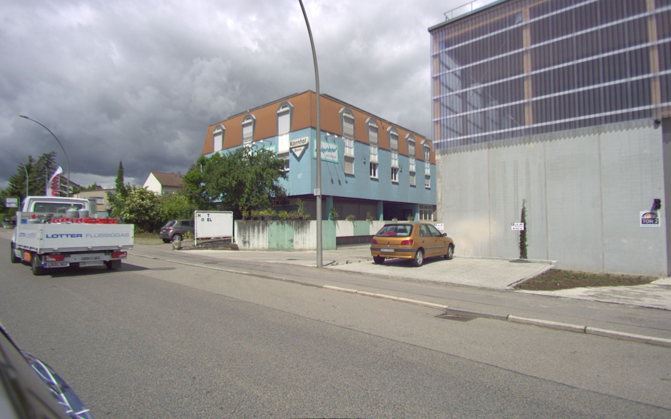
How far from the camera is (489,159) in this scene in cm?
1723

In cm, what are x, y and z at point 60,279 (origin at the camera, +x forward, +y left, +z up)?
(891, 688, -178)

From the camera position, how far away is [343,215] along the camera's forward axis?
3310cm

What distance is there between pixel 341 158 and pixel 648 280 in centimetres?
2001

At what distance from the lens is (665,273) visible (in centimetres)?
1308

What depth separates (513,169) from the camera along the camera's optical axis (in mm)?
16581

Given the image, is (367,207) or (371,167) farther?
(367,207)

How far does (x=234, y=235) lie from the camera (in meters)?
20.8

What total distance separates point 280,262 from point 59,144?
29504mm

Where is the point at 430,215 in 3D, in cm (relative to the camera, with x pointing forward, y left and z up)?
(4202, -1200, -85)

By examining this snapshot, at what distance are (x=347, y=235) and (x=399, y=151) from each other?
40.1ft

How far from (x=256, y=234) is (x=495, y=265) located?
14.3m

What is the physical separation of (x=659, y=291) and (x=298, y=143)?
21084 millimetres

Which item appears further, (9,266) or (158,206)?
(158,206)

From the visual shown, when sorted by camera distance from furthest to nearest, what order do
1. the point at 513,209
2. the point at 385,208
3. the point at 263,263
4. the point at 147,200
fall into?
the point at 385,208
the point at 147,200
the point at 513,209
the point at 263,263

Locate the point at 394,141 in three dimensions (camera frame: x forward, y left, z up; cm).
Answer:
(3519, -650, 660)

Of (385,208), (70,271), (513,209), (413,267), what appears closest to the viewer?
(70,271)

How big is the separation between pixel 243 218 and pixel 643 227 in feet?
69.4

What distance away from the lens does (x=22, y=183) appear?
5965cm

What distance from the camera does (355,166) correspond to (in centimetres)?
2970

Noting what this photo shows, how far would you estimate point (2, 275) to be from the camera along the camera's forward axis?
31.8 feet

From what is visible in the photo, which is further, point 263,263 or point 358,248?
point 358,248

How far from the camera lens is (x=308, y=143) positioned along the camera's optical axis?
2564 cm
